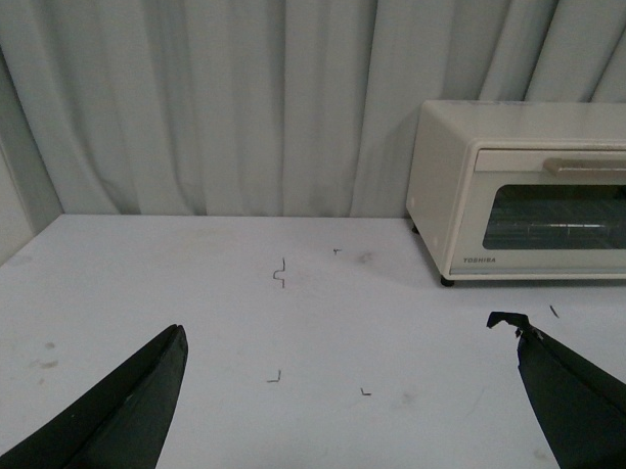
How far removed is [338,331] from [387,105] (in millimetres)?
329

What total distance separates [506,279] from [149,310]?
1.532 feet

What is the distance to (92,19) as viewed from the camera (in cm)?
53.0

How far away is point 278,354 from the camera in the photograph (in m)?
0.432

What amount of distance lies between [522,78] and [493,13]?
3.95 inches

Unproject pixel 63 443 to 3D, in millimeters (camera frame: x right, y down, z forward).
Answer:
(-39, 33, 62)

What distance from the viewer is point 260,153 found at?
628 millimetres

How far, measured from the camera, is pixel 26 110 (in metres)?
0.579

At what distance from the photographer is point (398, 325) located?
476 millimetres

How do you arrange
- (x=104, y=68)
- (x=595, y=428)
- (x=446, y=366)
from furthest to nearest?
(x=104, y=68) > (x=446, y=366) > (x=595, y=428)

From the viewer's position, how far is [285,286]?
53.5cm

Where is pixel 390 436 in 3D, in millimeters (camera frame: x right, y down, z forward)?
(67, 176, 352)

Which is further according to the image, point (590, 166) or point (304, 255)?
point (304, 255)

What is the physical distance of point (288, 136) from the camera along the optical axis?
61.1 centimetres

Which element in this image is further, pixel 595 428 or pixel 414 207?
pixel 414 207

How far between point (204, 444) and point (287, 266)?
0.901ft

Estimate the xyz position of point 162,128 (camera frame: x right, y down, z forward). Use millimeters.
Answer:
(-219, -154, 591)

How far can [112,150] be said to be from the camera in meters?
0.626

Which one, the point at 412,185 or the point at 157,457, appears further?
the point at 412,185

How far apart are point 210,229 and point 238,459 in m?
0.393

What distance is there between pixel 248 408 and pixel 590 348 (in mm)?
373

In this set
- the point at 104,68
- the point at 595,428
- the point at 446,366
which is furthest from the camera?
the point at 104,68

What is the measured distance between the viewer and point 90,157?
0.631 m
